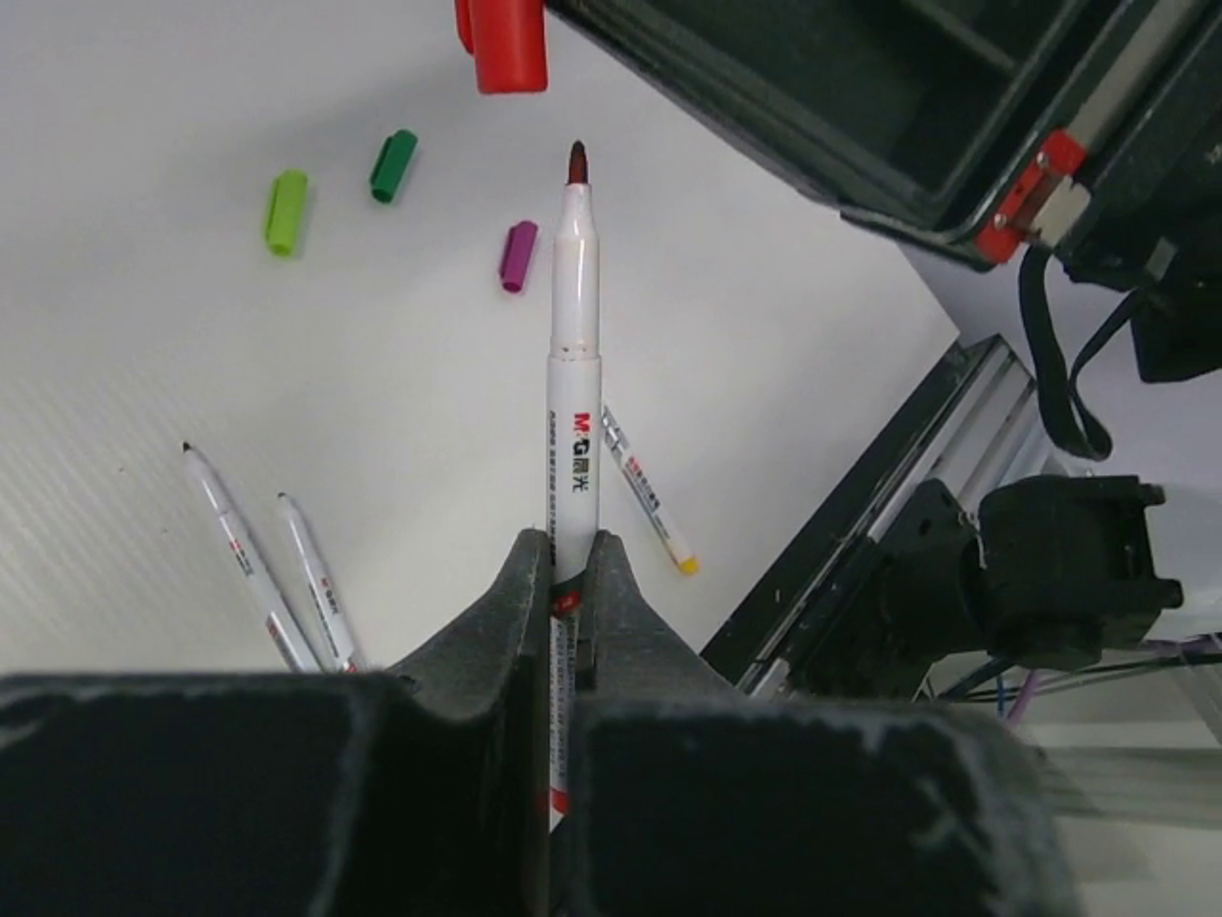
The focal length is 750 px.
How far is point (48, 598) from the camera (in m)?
0.255
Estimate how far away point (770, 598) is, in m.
0.424
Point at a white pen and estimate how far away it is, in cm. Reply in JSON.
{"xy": [277, 619], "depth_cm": 28.3}
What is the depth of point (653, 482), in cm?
40.1
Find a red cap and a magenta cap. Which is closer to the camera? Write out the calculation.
Red cap: at (506, 27), depth ≈ 10.9 cm
Magenta cap: at (520, 243), depth ≈ 39.7 cm
Compare the depths: 10.9 < 39.7
Answer: red cap
